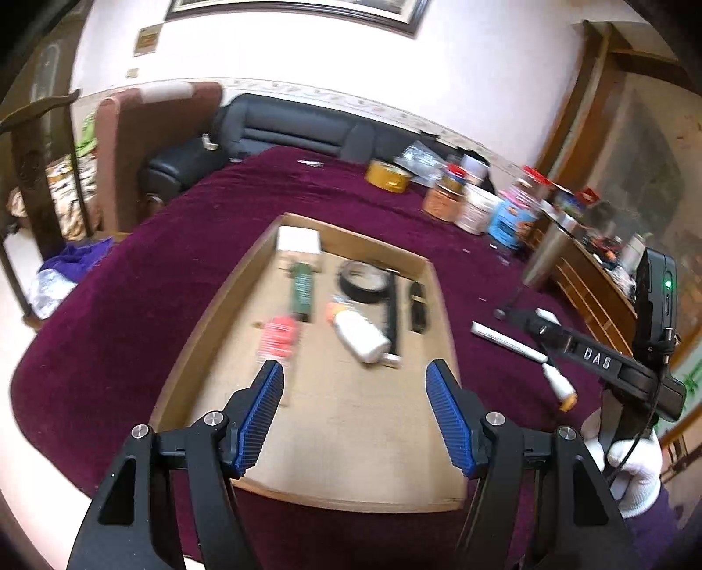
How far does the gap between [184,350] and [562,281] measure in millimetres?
1433

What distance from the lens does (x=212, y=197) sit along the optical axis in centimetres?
36.4

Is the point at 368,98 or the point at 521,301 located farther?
the point at 368,98

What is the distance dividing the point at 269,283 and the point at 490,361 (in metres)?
0.28

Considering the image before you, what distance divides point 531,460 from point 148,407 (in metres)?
0.22

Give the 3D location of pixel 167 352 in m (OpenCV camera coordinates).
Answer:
(-0.149, 0.045, 0.176)

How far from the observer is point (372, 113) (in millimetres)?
1443

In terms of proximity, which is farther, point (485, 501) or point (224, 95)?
point (224, 95)

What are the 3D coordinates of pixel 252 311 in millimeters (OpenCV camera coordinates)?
(-93, 14, 239)

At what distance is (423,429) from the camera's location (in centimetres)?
20.3

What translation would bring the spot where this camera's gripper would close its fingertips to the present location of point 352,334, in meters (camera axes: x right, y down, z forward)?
(0.000, -0.002, 0.105)

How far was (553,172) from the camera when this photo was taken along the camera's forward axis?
1.21m

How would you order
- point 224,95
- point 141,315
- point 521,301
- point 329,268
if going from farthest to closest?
point 224,95 → point 521,301 → point 329,268 → point 141,315

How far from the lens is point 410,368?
24.9 cm

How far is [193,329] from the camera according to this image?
0.660 ft

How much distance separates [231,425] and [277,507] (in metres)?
0.11

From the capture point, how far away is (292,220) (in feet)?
1.07

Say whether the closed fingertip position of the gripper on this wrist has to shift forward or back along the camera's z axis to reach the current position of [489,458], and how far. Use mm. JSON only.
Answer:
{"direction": "back", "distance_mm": 71}

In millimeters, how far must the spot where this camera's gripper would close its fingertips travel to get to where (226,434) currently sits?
74

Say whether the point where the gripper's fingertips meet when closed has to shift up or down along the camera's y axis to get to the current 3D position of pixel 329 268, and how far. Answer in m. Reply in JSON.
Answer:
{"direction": "up", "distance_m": 0.069}

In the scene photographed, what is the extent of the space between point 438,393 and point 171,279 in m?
0.26

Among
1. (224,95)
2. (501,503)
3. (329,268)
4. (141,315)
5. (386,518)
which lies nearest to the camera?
(501,503)

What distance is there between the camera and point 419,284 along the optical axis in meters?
0.34

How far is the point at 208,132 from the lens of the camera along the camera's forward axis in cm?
126.3

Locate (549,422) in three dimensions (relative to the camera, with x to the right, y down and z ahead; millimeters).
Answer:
(248, 158, 243)

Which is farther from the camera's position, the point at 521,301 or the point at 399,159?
the point at 399,159

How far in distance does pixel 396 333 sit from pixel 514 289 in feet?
1.17
